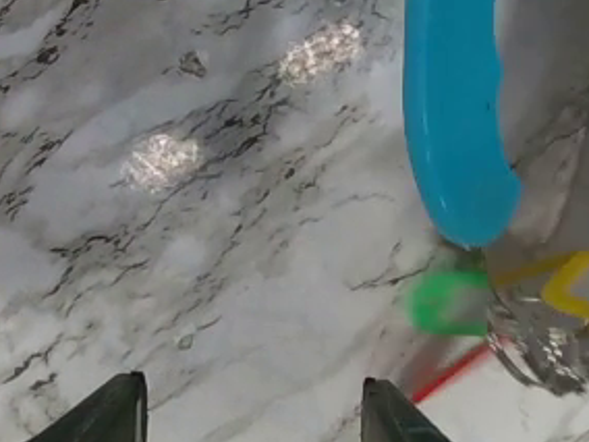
From where this photo was taken, how far away is pixel x=171, y=88? Answer in mm. Digits only.
191
Estimate how far pixel x=500, y=46 lies from pixel x=110, y=279 in the physical scene. Answer in mm. Digits only.
125
Camera distance of pixel x=500, y=46? Answer in mm. Digits only.
233
Tell me how far into the scene pixel x=189, y=287 sits, measured from the camera. Answer in mm. Digits only.
207
how far away is pixel x=583, y=92 from the camera in this shot
Answer in mm. Digits only.
252
I wonder if pixel x=5, y=353 is further away from the camera than pixel x=374, y=175. (yes/no)
no
Straight-line distance, pixel x=5, y=353 to pixel x=189, y=287? Answer in mm. Digits only.
48
How far does the camera sit from pixel x=110, y=279? Answer in mm. Digits only.
196
